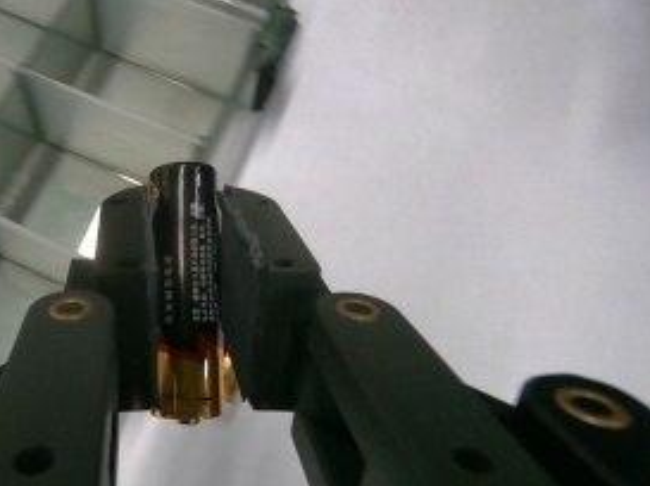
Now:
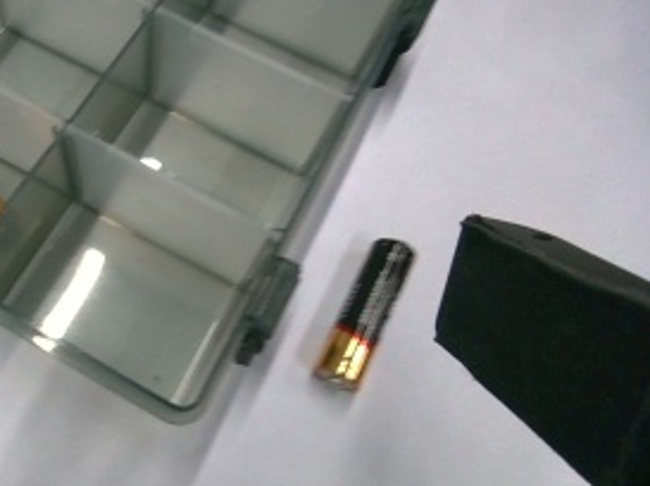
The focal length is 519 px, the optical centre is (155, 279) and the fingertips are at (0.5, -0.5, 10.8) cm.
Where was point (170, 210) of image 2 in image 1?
[49, 258]
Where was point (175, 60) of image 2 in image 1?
[53, 111]
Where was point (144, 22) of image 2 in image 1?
[15, 82]
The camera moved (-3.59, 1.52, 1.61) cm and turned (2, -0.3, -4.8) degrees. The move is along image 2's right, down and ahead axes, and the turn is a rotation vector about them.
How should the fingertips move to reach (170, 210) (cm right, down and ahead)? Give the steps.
Same point in image 1: (49, 258)
Lens distortion: small
Without the rotation = (49, 258) rotated by (-2, 0.3, 4.8) degrees = (53, 267)
Shift in x = 53 - 170 = -117 px
Pixels from centre = 53 - 155 = -102 px
Depth = (focal length · move right - pixels from centre · move ahead) / shift = (519 · (-3.59) - (-102) · 1.61) / (-117) = (-1863.21 - (-164.22)) / (-117) = -1698.99 / (-117) = 14.5 cm
Right of the camera = (x - centre x) · depth / focal length = (170 - 155) · 14.5 / 519 = 0.4 cm
Down from the camera = (y - centre y) · depth / focal length = (210 - 279) · 14.5 / 519 = -1.9 cm
Offset = (right, down, depth) - fingertips = (0.4, -1.9, 14.5) - (0.5, -0.5, 10.8) = (-0.1, -1.4, 3.7) cm
Between the fingers? no
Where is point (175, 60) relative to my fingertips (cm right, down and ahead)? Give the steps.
Same point in image 1: (53, 111)
Lens distortion: small
Without the rotation = (53, 111) rotated by (-2, 0.3, 4.8) degrees = (70, 123)
Shift in x = 70 - 175 = -105 px
Pixels from centre = 70 - 155 = -85 px
Depth = (focal length · move right - pixels from centre · move ahead) / shift = (519 · (-3.59) - (-85) · 1.61) / (-105) = (-1863.21 - (-136.85)) / (-105) = -1726.36 / (-105) = 16.4 cm
Right of the camera = (x - centre x) · depth / focal length = (175 - 155) · 16.4 / 519 = 0.6 cm
Down from the camera = (y - centre y) · depth / focal length = (60 - 279) · 16.4 / 519 = -6.9 cm
Offset = (right, down, depth) - fingertips = (0.6, -6.9, 16.4) - (0.5, -0.5, 10.8) = (0.1, -6.4, 5.6) cm
Between the fingers? no
